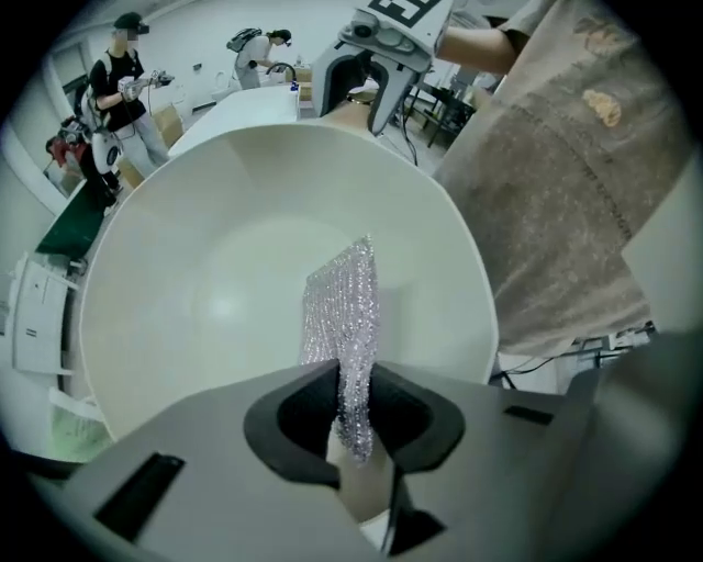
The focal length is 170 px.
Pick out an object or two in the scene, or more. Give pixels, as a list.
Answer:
- silvery mesh scrubber (345, 318)

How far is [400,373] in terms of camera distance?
8.0cm
